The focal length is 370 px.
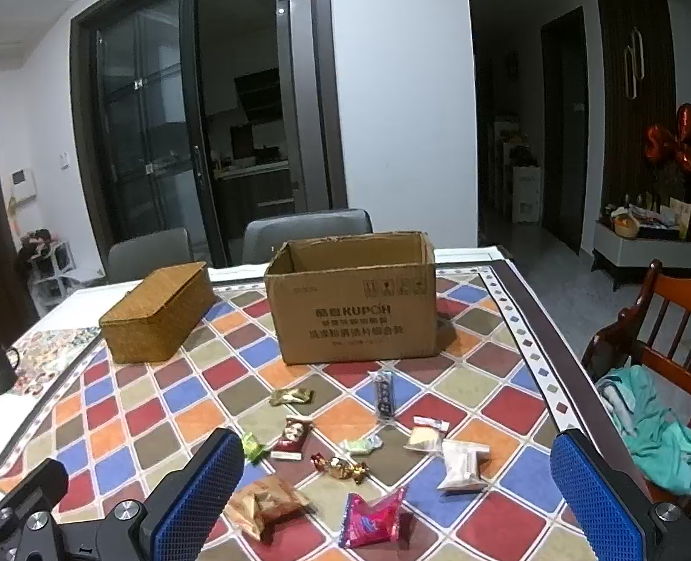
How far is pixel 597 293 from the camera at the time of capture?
2.035 meters

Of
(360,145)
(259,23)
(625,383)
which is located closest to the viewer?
(625,383)

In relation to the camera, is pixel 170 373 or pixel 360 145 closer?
pixel 170 373

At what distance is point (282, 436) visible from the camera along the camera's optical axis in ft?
1.323

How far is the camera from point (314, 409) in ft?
1.525

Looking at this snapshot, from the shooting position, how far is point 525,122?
342.8 centimetres

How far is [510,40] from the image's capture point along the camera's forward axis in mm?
3316

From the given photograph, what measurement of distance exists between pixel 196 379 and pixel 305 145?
1.483 m

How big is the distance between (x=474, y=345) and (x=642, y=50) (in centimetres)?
266.1

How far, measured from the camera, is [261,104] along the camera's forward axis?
3.541 m

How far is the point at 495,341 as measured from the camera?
54.1cm

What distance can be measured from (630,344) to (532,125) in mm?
3422

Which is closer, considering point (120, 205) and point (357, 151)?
point (357, 151)

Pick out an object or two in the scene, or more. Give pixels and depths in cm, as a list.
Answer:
- crinkled pink packet [374,519]: 27.0 cm
- box [353,301]: 50.1 cm
- dark stick-shaped pack [383,393]: 44.9 cm
- tan packet [265,505]: 30.2 cm

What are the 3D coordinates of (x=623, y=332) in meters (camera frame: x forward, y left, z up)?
(0.601, -0.561, -0.094)

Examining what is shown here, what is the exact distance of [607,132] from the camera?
1.941 metres

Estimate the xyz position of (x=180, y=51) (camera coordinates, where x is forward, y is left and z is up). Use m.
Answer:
(1.531, 0.889, 1.190)

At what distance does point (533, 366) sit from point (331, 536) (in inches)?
14.11
